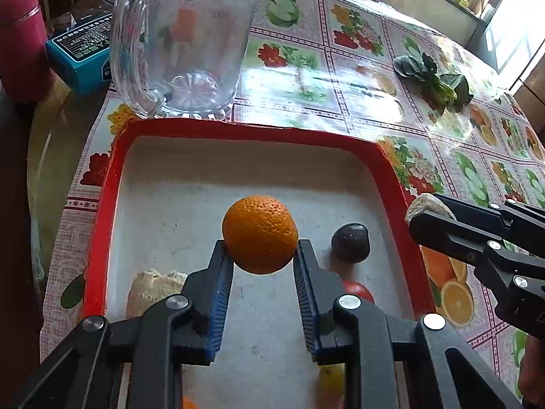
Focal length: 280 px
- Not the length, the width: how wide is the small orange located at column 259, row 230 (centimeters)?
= 2.9
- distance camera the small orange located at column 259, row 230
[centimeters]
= 10.6
